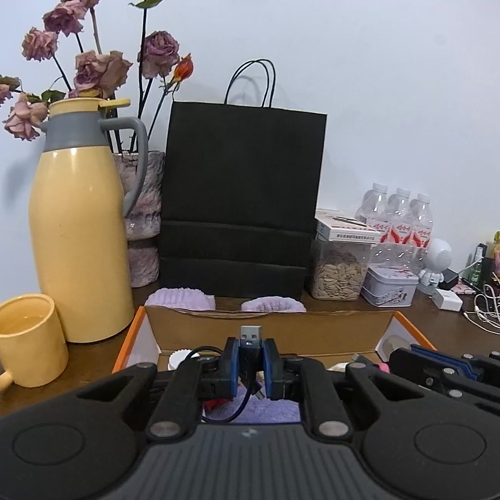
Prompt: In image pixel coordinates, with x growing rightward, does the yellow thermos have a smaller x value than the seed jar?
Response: yes

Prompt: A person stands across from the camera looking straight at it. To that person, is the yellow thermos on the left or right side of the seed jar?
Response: right

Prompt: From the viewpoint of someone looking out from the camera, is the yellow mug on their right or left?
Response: left

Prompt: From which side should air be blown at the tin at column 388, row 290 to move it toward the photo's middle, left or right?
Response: right

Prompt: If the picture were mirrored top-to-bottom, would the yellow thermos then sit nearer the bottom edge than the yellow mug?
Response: yes

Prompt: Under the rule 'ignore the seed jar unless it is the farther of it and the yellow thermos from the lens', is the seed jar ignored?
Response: no

